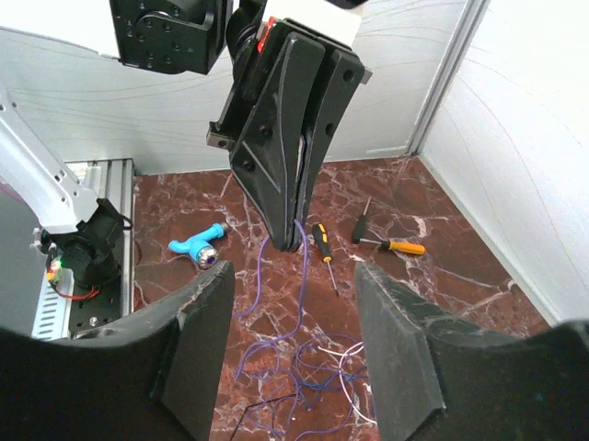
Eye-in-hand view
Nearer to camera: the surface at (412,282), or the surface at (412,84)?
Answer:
the surface at (412,282)
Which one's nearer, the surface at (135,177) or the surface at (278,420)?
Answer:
the surface at (278,420)
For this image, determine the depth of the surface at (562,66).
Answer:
~597 millimetres
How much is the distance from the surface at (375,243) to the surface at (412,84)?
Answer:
~415 millimetres
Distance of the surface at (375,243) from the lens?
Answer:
~718 millimetres
